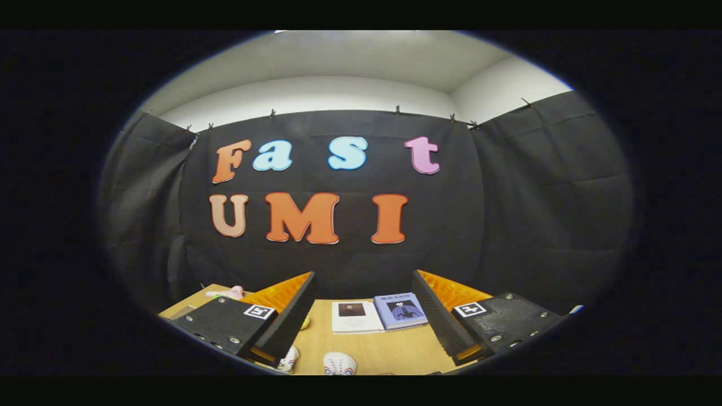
The range from the camera to point column 300, row 169 is 27.9 inches.
Between point column 425, row 299 and point column 364, row 226, the one that lies farther from the camera is point column 364, row 226.
Point column 448, row 181 appears at a camera distance of 30.1 inches.
